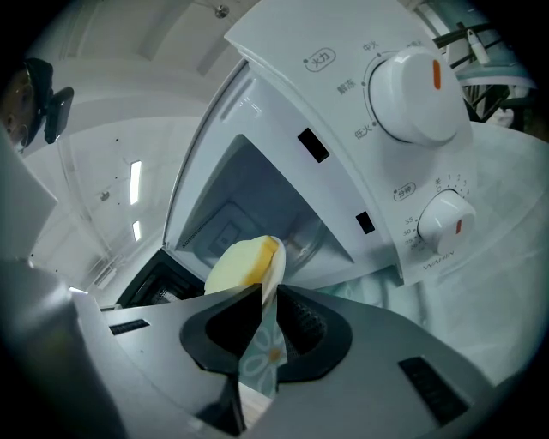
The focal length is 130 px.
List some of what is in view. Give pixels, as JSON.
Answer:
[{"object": "plate", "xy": [274, 273]}, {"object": "microwave", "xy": [343, 111]}]

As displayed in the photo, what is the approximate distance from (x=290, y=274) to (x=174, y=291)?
24.9cm

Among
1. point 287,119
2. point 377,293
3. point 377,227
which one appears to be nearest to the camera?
point 287,119

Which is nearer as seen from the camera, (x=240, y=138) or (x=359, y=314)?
(x=359, y=314)

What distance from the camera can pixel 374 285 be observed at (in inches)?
5.02

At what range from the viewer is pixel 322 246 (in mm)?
189

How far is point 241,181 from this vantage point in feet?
1.222

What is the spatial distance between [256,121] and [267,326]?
29.6 centimetres

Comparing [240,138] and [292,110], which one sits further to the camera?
[240,138]

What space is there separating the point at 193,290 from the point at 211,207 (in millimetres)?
212

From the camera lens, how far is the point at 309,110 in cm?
6.4

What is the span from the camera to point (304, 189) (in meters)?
0.100

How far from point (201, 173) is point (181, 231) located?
0.121 meters

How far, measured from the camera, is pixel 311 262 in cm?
18.7

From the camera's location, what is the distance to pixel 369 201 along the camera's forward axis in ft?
0.283

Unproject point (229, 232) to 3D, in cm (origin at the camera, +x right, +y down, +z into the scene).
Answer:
(-13.7, 4.3, 39.9)

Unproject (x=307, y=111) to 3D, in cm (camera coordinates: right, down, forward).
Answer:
(2.1, -6.6, 6.5)

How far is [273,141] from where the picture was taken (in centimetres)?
8.3
